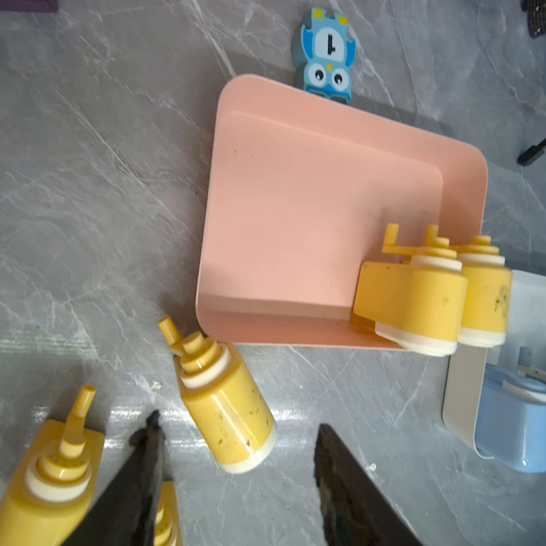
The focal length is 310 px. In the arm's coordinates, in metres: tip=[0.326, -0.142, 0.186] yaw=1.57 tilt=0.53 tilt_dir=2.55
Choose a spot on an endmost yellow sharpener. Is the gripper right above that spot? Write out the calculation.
Endmost yellow sharpener: at (220, 393)
Spot straight below the gripper: (191, 347)
Error right in the picture ≈ 0.014 m
Error up in the picture ≈ -0.023 m
Picture right, in the arm's axes = (cos(yaw), sin(yaw)) = (cos(1.57), sin(1.57)) = (0.001, 1.000)
Picture up, in the arm's axes = (-sin(yaw), cos(yaw)) = (-1.000, 0.001)
Move = error right * picture right + error up * picture up = 0.014 * (0.001, 1.000) + (-0.023) * (-1.000, 0.001) = (0.023, 0.014) m
New position = tip + move = (0.326, -0.142) + (0.023, 0.014) = (0.349, -0.128) m
Distance to move = sqrt(0.023^2 + 0.014^2) = 0.027 m
Lined up (within 0.02 m)? 0.027 >= 0.02, so no
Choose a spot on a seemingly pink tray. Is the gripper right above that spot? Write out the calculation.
Seemingly pink tray: at (320, 171)
Spot straight below the gripper: (191, 347)
Error right in the picture ≈ 0.131 m
Error up in the picture ≈ 0.129 m
Picture right, in the arm's axes = (cos(yaw), sin(yaw)) = (cos(1.57), sin(1.57)) = (0.001, 1.000)
Picture up, in the arm's axes = (-sin(yaw), cos(yaw)) = (-1.000, 0.001)
Move = error right * picture right + error up * picture up = 0.131 * (0.001, 1.000) + 0.129 * (-1.000, 0.001) = (-0.129, 0.131) m
New position = tip + move = (0.326, -0.142) + (-0.129, 0.131) = (0.197, -0.011) m
Distance to move = sqrt((-0.129)^2 + 0.131^2) = 0.184 m
Lined up (within 0.02 m)? 0.184 >= 0.02, so no
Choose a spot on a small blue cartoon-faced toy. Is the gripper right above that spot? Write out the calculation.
Small blue cartoon-faced toy: at (323, 48)
Spot straight below the gripper: (191, 347)
Error right in the picture ≈ 0.120 m
Error up in the picture ≈ 0.221 m
Picture right, in the arm's axes = (cos(yaw), sin(yaw)) = (cos(1.57), sin(1.57)) = (0.001, 1.000)
Picture up, in the arm's axes = (-sin(yaw), cos(yaw)) = (-1.000, 0.001)
Move = error right * picture right + error up * picture up = 0.120 * (0.001, 1.000) + 0.221 * (-1.000, 0.001) = (-0.221, 0.120) m
New position = tip + move = (0.326, -0.142) + (-0.221, 0.120) = (0.105, -0.022) m
Distance to move = sqrt((-0.221)^2 + 0.120^2) = 0.251 m
Lined up (within 0.02 m)? 0.251 >= 0.02, so no
